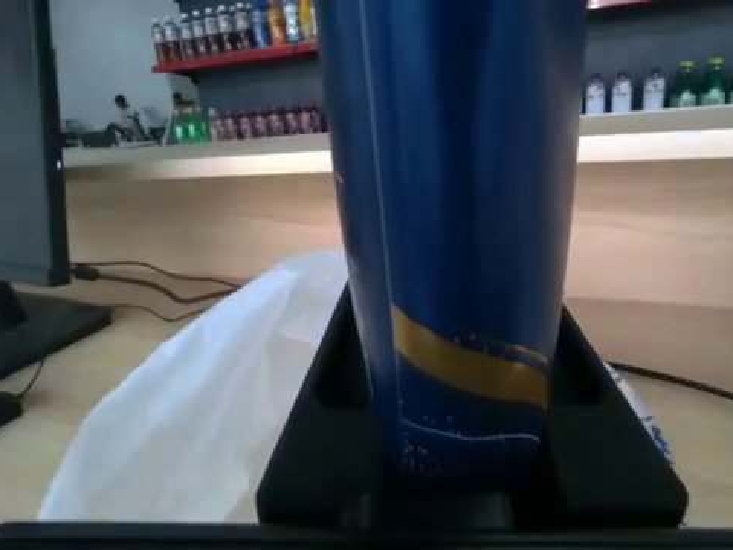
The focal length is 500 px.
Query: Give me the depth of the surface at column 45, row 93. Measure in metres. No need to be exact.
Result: 0.41 metres
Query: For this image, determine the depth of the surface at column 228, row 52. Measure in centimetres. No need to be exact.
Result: 195 centimetres
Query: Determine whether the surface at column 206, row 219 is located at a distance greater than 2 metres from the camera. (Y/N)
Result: N
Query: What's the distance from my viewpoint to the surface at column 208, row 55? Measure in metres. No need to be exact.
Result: 1.97 metres
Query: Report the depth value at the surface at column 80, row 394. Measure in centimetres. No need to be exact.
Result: 44 centimetres
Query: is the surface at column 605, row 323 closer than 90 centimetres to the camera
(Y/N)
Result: Y
